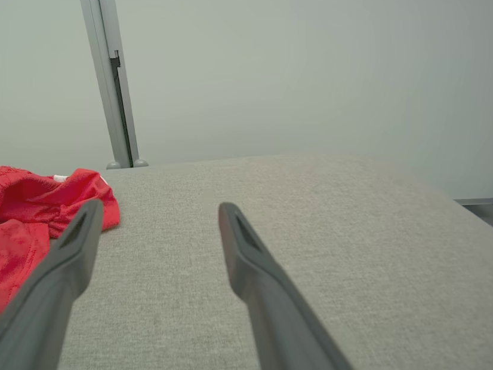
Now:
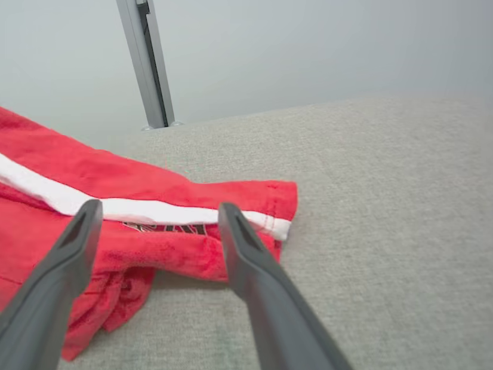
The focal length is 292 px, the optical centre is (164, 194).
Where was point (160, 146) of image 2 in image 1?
[120, 186]
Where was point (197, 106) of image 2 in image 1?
[159, 148]
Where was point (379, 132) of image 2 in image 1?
[290, 186]
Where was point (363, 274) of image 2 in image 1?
hidden
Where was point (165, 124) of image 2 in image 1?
[130, 162]
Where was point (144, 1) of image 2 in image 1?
[116, 56]
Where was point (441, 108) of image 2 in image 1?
[340, 169]
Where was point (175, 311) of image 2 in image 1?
[118, 320]
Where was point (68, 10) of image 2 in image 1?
[47, 57]
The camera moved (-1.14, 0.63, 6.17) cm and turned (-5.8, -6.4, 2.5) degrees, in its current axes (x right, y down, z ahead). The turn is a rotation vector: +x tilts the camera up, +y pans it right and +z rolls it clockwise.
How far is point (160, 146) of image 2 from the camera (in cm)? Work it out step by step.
In image 1: (120, 186)
Lens distortion: small
Corrected for the turn = (120, 186) rotated by (5.8, 6.4, -2.5) degrees = (152, 158)
Shift in y = 158 - 146 = 12 px
Pixels from centre = 158 - 194 = -36 px
Depth = (focal length * move down - pixels from centre * move ahead) / shift = (292 * 0.63 - (-36) * 6.17) / 12 = (183.96 - (-222.12)) / 12 = 406.08 / 12 = 33.8 cm
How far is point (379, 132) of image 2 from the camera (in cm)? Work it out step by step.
In image 1: (290, 186)
Lens distortion: too large to triangulate
Depth by eye ≈ 26.4 cm
